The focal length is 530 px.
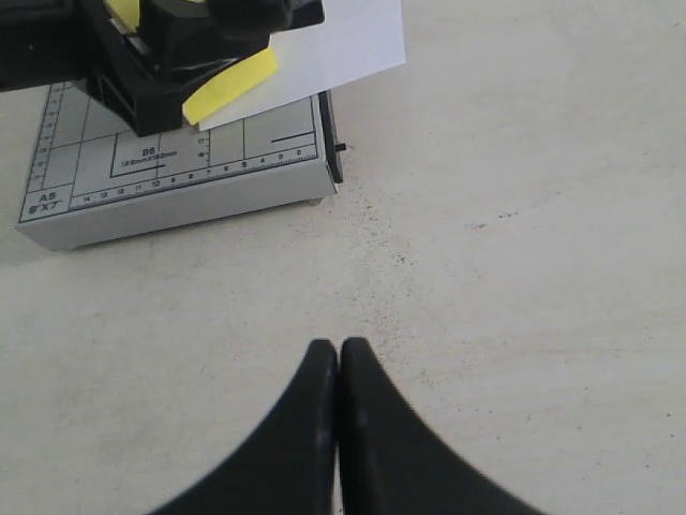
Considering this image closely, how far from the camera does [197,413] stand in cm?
26.1

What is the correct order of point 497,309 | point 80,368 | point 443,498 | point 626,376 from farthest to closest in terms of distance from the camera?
point 80,368 → point 497,309 → point 626,376 → point 443,498

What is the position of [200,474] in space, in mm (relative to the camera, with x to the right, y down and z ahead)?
(-65, 111, 247)

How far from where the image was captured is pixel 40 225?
29.7cm

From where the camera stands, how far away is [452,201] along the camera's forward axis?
289 millimetres

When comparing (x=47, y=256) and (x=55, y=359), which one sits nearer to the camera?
(x=55, y=359)

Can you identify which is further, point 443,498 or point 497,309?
point 497,309

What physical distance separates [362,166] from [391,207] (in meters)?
0.035

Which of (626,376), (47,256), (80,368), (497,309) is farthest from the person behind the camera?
(47,256)

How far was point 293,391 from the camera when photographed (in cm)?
9.1

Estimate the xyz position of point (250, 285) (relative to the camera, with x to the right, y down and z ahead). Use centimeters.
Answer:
(-5.0, 2.8, 29.0)

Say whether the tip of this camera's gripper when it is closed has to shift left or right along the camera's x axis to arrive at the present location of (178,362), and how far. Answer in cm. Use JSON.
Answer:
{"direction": "left", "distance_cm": 8.4}

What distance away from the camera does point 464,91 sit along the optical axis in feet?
1.064

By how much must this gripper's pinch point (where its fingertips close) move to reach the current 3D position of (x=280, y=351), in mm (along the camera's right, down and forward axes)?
(-30, 27, 148)

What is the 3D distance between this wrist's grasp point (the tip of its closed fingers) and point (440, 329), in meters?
0.144

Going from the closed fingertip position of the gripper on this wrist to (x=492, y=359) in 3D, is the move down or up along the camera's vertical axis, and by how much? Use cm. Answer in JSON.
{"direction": "down", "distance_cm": 2.5}

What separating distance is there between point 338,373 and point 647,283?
0.204 metres

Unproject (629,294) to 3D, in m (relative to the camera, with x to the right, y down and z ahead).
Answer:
(0.132, 0.027, 0.245)

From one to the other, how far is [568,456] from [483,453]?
3.3 centimetres

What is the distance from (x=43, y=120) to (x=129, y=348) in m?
0.158

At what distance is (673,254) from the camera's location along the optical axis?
0.819ft

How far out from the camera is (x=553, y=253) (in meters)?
0.262

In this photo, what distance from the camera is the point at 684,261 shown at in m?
0.247

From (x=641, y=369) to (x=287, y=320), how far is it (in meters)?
0.164

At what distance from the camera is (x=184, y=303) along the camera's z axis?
0.963ft

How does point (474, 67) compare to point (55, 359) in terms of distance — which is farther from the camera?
point (474, 67)

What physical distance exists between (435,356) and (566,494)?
0.244 ft
